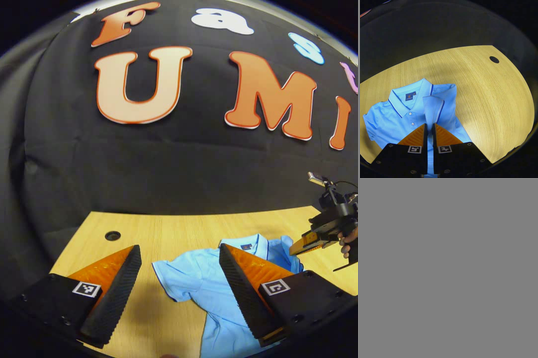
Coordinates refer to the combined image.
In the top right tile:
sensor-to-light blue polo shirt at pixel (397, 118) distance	7.6 inches
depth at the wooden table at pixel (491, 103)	8.7 inches
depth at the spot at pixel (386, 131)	6.5 inches
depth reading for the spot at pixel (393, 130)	6.8 inches
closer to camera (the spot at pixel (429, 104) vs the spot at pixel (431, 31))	the spot at pixel (429, 104)
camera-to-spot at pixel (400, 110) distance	8.0 inches
